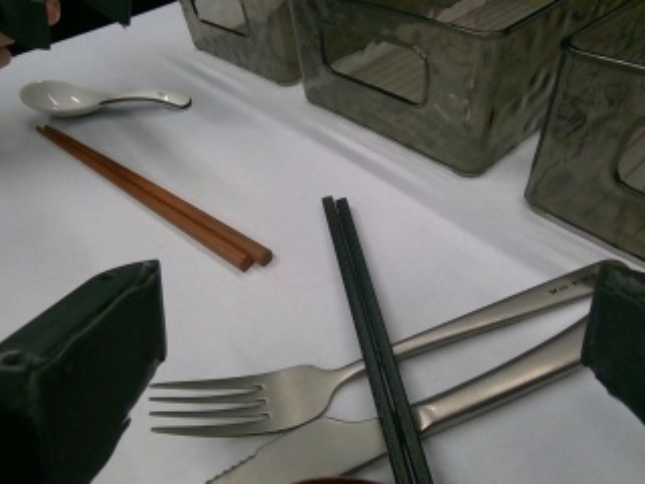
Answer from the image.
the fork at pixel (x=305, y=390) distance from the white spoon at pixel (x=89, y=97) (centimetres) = 31
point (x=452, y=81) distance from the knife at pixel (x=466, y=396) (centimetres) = 14
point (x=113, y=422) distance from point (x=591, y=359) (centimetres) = 9
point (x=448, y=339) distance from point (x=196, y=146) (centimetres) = 21
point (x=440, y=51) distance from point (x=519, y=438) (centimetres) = 16
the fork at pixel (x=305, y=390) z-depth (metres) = 0.16
